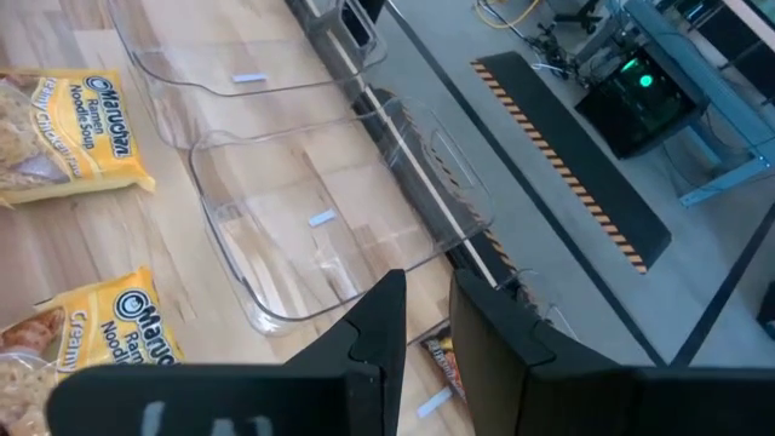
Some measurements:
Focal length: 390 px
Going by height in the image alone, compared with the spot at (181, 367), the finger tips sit higher.
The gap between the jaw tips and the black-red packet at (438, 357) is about 327 mm.
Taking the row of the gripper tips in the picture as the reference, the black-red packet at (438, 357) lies below it.
